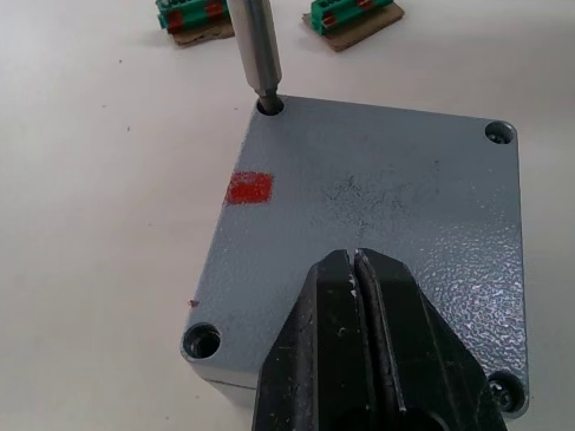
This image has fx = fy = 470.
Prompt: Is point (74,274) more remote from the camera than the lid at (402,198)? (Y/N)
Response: Y

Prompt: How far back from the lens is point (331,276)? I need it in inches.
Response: 3

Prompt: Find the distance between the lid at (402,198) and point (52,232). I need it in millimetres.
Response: 116

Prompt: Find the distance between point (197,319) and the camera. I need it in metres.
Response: 0.09

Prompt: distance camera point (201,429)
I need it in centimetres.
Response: 12

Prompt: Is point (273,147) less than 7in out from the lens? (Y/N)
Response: Y

